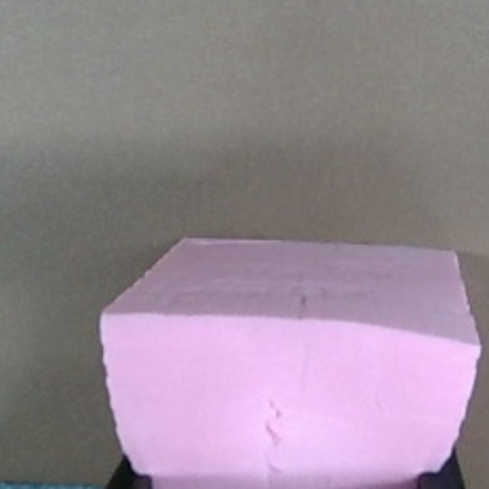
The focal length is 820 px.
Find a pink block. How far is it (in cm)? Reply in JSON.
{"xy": [289, 378], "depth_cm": 13.1}
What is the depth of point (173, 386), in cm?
13.3
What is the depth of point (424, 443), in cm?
13.3
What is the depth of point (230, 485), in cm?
13.5
